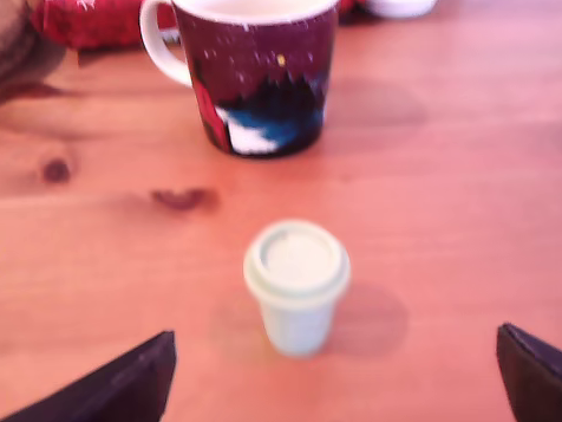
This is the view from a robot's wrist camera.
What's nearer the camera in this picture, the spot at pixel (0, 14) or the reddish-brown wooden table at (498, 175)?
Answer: the reddish-brown wooden table at (498, 175)
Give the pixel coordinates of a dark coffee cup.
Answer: (254, 50)
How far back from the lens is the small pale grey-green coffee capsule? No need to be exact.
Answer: about 17 cm
